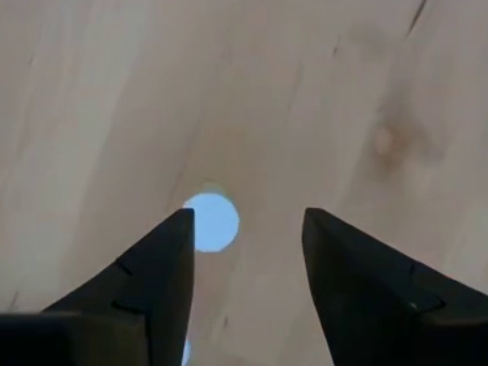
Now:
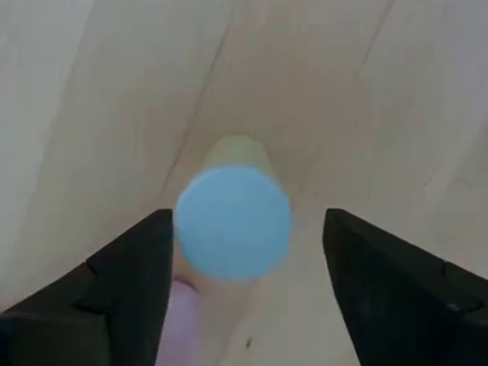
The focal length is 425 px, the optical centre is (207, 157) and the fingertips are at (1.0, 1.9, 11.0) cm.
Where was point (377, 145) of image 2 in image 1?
[293, 186]
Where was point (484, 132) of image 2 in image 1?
[354, 171]
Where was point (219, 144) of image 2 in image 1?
[198, 187]
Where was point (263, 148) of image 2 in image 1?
[225, 189]
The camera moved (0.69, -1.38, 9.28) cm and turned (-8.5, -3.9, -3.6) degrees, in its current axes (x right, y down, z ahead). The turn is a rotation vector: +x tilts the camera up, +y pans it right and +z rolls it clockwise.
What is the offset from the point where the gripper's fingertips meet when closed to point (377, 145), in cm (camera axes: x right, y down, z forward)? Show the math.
Match in image 1: (293, 186)
Lens distortion: small
With the camera's turn undone = (293, 186) rotated by (8.5, 3.9, 3.6) degrees = (324, 129)
Disparity in x = 324 - 377 = -53 px
Pixels from centre = 324 - 207 = 117 px
Depth = (focal length * move right - pixels from centre * move ahead) / disparity = (425 * 0.69 - 117 * 9.28) / (-53) = (293.25 - 1085.76) / (-53) = -792.51 / (-53) = 15.0 cm
Right of the camera = (x - centre x) * depth / focal length = (377 - 207) * 15.0 / 425 = 6.0 cm
Down from the camera = (y - centre y) * depth / focal length = (145 - 157) * 15.0 / 425 = -0.4 cm
Offset = (right, down, depth) - fingertips = (6.0, -0.4, 15.0) - (1.0, 1.9, 11.0) = (5.0, -2.3, 4.0) cm
If I closed now, would that point be between the fingertips? no
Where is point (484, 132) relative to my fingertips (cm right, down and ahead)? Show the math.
Match in image 1: (354, 171)
Lens distortion: small
With the camera's turn undone = (354, 171) rotated by (8.5, 3.9, 3.6) degrees = (389, 118)
Disparity in x = 389 - 484 = -95 px
Pixels from centre = 389 - 207 = 182 px
Depth = (focal length * move right - pixels from centre * move ahead) / disparity = (425 * 0.69 - 182 * 9.28) / (-95) = (293.25 - 1688.96) / (-95) = -1395.71 / (-95) = 14.7 cm
Right of the camera = (x - centre x) * depth / focal length = (484 - 207) * 14.7 / 425 = 9.6 cm
Down from the camera = (y - centre y) * depth / focal length = (132 - 157) * 14.7 / 425 = -0.9 cm
Offset = (right, down, depth) - fingertips = (9.6, -0.9, 14.7) - (1.0, 1.9, 11.0) = (8.6, -2.8, 3.7) cm
If I closed now, would that point be between the fingertips? no
